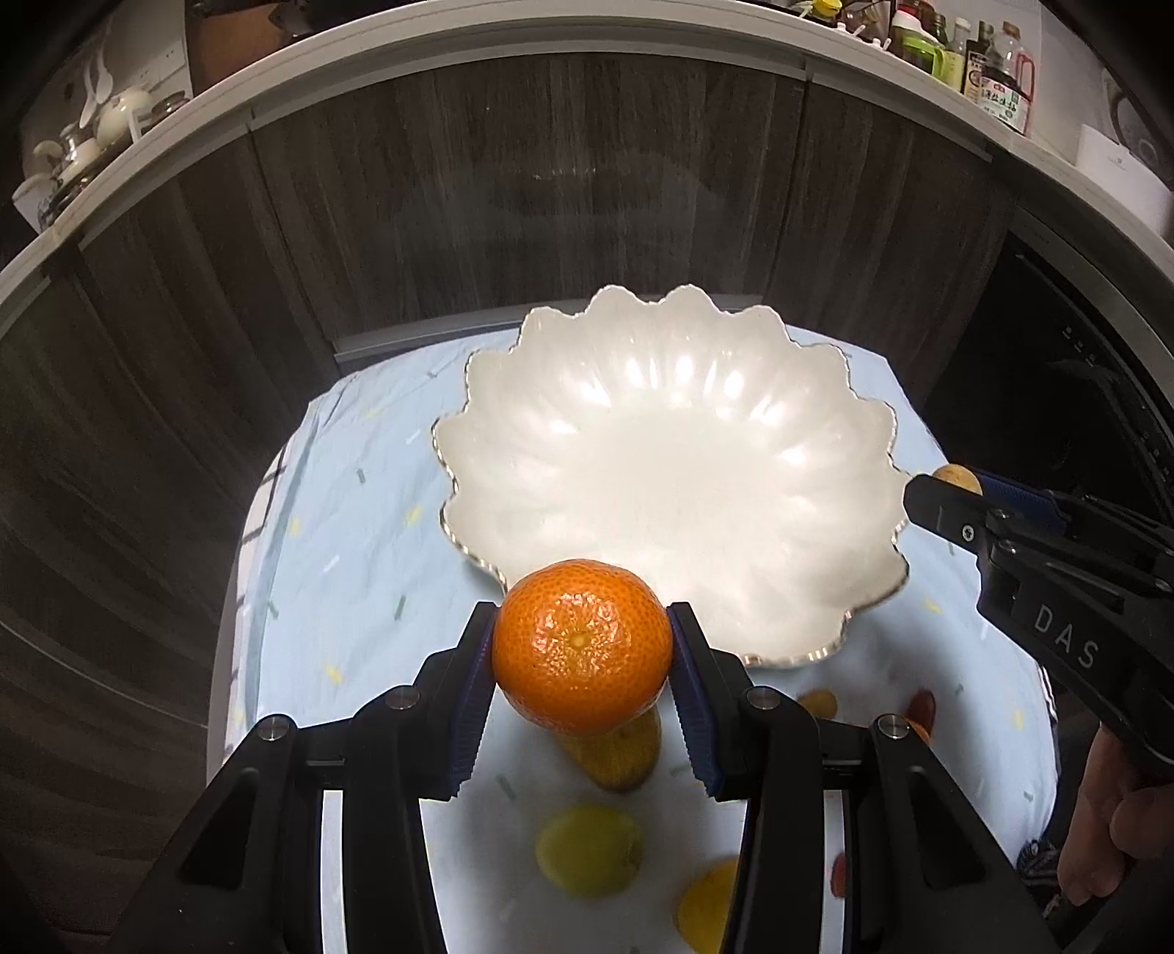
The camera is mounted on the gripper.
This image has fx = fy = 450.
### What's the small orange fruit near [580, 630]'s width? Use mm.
40 mm

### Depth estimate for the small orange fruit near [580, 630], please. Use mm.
93 mm

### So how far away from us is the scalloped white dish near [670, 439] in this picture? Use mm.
309 mm

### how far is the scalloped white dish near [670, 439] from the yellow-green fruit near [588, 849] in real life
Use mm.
255 mm

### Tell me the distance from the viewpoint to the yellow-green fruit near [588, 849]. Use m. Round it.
0.14 m

